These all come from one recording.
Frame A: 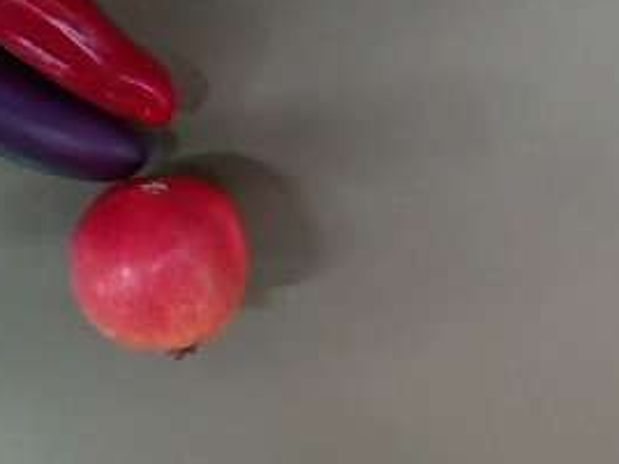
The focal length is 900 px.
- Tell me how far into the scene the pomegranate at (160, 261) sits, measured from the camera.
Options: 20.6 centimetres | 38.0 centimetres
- 38.0 centimetres
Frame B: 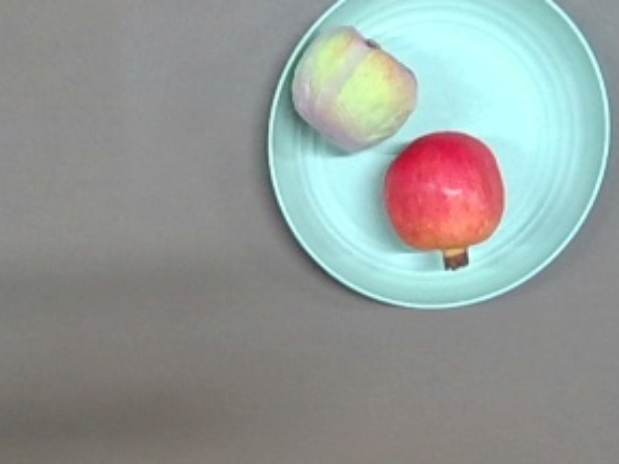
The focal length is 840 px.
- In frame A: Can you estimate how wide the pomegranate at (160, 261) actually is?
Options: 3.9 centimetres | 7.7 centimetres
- 7.7 centimetres
